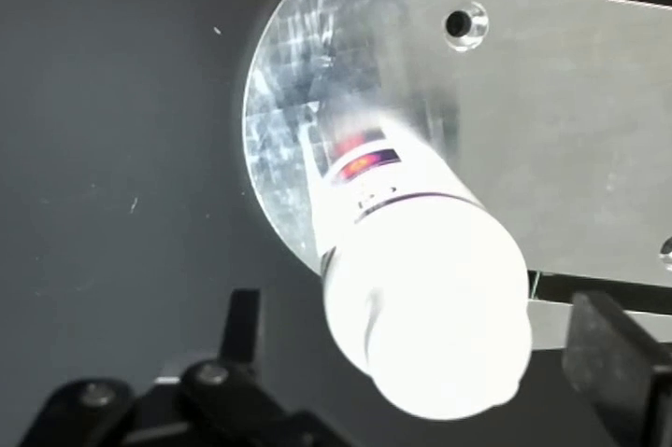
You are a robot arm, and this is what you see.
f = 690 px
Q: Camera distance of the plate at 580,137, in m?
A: About 0.246 meters
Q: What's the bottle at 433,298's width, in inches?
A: About 2.1 inches
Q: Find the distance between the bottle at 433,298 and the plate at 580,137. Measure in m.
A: About 0.119 meters
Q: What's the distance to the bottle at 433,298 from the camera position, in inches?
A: About 6.5 inches
